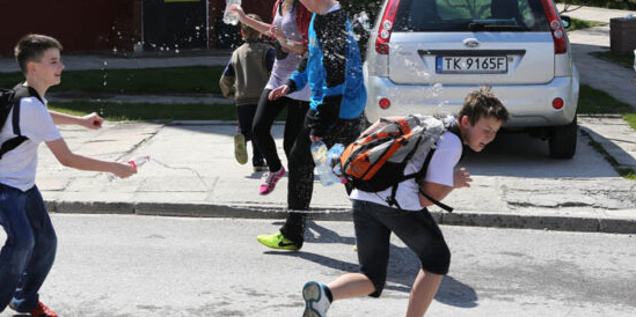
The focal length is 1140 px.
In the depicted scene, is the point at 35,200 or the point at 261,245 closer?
the point at 35,200

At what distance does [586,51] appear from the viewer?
21041 millimetres

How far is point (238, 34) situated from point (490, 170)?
1107 cm

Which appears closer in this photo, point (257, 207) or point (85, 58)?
point (257, 207)

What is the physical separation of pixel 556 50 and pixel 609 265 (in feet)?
9.97

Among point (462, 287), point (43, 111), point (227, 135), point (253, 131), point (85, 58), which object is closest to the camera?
point (43, 111)

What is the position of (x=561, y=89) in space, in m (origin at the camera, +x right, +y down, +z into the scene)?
(2.12, -0.60, 9.86)

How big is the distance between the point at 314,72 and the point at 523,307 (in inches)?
78.5

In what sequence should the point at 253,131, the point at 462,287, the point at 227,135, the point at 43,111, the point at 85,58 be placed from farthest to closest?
the point at 85,58
the point at 227,135
the point at 253,131
the point at 462,287
the point at 43,111

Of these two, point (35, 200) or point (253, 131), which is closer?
point (35, 200)

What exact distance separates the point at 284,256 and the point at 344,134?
0.94 meters

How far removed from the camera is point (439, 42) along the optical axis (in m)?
9.72

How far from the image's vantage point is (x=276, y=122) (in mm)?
12923

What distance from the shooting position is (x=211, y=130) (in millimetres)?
12074

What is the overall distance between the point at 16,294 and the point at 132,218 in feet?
9.20

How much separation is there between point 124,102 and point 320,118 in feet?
24.6

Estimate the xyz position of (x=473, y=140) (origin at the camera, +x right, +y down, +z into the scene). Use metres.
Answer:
(0.69, -0.08, 5.00)

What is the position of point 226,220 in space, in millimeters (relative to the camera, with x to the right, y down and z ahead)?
(-696, 472, 8671)

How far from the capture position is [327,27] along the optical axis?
23.2ft

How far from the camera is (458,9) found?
9.94 meters

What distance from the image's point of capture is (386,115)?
389 inches

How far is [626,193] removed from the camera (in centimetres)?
893

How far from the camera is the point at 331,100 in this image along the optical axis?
7148 mm
